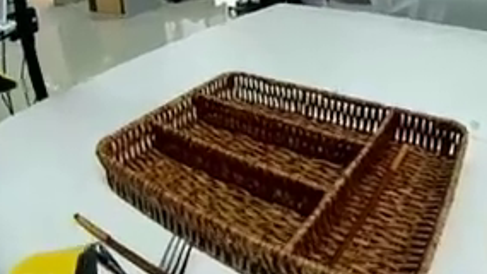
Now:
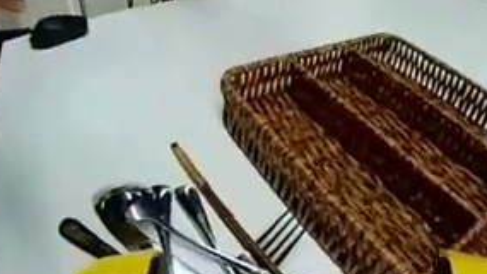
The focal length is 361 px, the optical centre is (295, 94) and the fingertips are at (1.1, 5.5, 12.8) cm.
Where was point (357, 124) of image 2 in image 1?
[213, 153]
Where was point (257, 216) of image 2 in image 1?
[153, 248]
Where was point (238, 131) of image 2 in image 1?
[121, 188]
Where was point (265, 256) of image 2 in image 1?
out of view
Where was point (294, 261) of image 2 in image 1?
[192, 272]
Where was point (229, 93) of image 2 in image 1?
[106, 160]
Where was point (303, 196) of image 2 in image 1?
[184, 221]
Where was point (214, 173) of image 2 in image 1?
[112, 227]
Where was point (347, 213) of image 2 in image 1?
[224, 223]
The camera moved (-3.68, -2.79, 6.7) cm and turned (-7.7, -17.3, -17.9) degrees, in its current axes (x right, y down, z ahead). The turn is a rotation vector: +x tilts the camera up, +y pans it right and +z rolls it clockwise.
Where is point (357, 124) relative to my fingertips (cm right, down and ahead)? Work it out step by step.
Same point in image 1: (213, 153)
Lens distortion: too large to triangulate
Depth ≈ 31.8 cm
Right of the camera = (x − centre x) × depth / focal length = (357 − 295) × 31.8 / 361 = 5.5 cm
Down from the camera = (y − centre y) × depth / focal length = (124 − 94) × 31.8 / 361 = 2.6 cm
From the fingertips = (right, down, depth) − fingertips = (5.5, 2.6, 31.8) − (1.1, 5.5, 12.8) = (4.4, -2.9, 19.0) cm
Between the fingers? no
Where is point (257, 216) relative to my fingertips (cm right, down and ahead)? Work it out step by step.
Same point in image 1: (153, 248)
Lens distortion: too large to triangulate
Depth ≈ 27.4 cm
Right of the camera ≈ -3.0 cm
Down from the camera ≈ 9.7 cm
From the fingertips = (right, down, depth) − fingertips = (-3.0, 9.7, 27.4) − (1.1, 5.5, 12.8) = (-4.1, 4.2, 14.6) cm
Between the fingers? no
